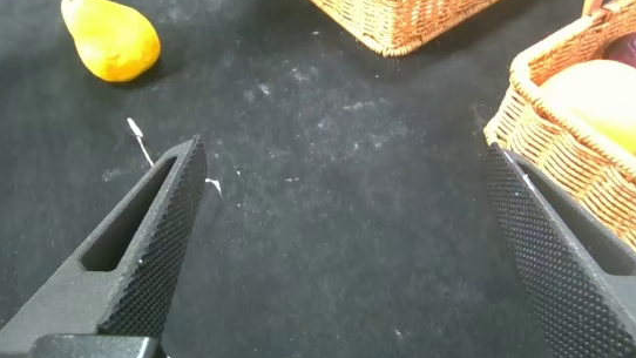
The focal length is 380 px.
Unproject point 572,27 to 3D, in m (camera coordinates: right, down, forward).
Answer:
(0.174, -0.104, 0.257)

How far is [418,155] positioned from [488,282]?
10.5 cm

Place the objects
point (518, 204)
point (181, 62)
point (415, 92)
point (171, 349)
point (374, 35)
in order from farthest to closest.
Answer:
1. point (181, 62)
2. point (374, 35)
3. point (415, 92)
4. point (171, 349)
5. point (518, 204)

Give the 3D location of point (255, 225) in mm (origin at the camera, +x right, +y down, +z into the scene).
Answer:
(-46, 34, 278)

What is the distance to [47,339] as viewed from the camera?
0.211 ft

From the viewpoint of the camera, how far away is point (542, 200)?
0.094m

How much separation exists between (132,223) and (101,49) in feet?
1.041

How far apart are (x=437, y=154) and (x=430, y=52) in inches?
4.70

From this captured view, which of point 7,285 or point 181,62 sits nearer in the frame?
point 7,285

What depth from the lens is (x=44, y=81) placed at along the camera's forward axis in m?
0.386

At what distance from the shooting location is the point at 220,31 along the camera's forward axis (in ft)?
1.332

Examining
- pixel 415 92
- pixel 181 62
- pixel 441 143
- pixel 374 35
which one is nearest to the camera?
pixel 441 143

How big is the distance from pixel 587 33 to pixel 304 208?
237 millimetres

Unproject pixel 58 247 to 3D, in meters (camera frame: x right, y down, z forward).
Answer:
(-0.194, 0.051, 0.282)

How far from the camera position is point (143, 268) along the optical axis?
0.081 metres

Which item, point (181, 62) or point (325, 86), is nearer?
point (325, 86)

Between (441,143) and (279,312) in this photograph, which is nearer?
(279,312)

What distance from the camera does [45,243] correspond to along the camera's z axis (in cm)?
28.4

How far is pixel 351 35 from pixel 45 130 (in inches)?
12.04

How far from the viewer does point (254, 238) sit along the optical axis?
27.3cm

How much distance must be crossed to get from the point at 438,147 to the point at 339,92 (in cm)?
10.1

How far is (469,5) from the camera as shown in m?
0.367

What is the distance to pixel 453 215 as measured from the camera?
10.58 inches
